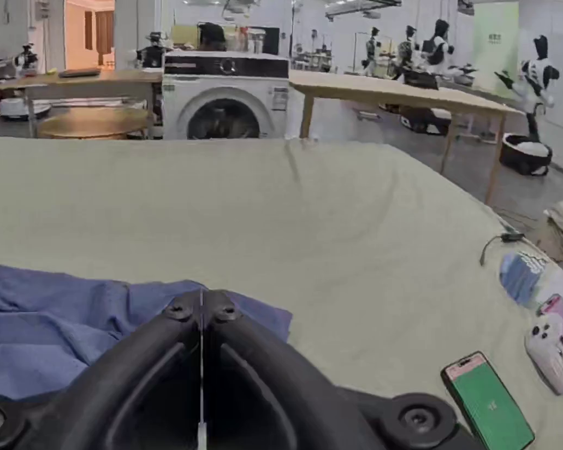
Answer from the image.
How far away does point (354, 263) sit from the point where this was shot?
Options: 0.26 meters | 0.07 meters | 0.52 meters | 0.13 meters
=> 0.52 meters
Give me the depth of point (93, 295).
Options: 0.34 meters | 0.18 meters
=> 0.34 meters
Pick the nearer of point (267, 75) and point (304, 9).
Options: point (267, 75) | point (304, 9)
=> point (267, 75)
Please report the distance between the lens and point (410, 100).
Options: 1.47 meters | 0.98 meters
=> 1.47 meters
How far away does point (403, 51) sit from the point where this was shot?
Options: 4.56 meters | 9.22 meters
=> 4.56 meters
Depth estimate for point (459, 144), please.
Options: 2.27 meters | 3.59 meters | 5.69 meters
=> 3.59 meters
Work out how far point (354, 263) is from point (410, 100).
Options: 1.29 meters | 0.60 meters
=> 1.29 meters
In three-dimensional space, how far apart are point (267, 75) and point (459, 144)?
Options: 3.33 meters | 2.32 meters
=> 3.33 meters
